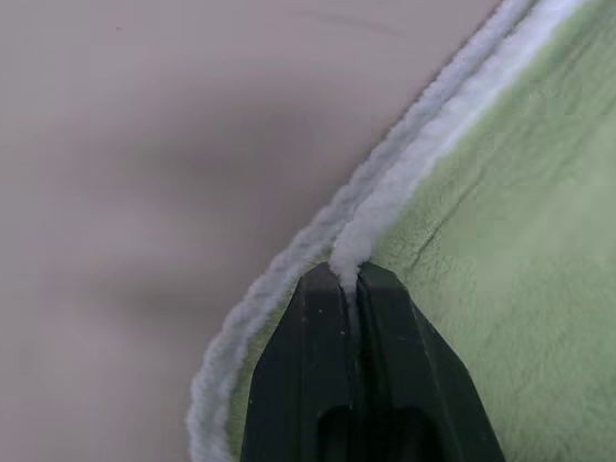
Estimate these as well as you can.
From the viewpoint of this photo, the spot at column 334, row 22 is 15.2 centimeters away.
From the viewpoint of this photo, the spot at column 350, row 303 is 8.2 centimeters away.
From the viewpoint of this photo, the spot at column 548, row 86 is 10.8 centimeters away.
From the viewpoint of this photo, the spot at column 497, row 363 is 9.3 centimeters away.
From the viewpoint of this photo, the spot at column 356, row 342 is 7.5 centimeters away.
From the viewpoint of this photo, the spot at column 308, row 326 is 7.0 centimeters away.
